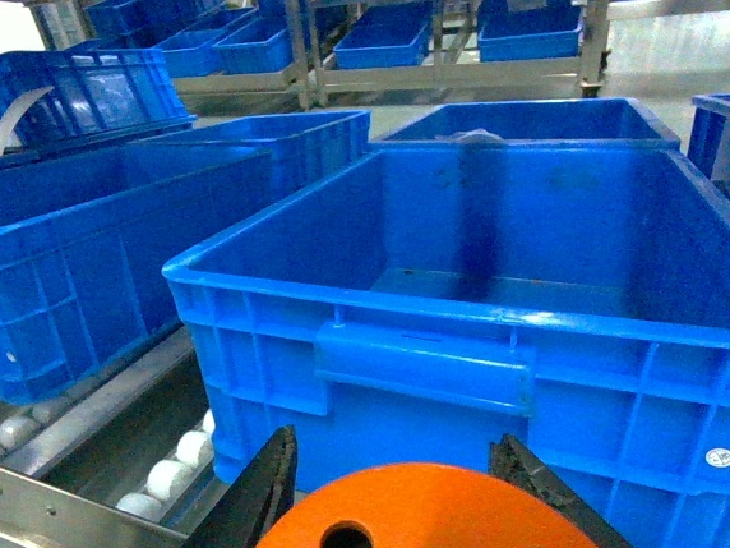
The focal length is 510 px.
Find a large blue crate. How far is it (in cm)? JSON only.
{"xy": [604, 121], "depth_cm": 93.2}
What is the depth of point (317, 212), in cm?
48.9
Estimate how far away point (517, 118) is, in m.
0.98
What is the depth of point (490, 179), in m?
0.61
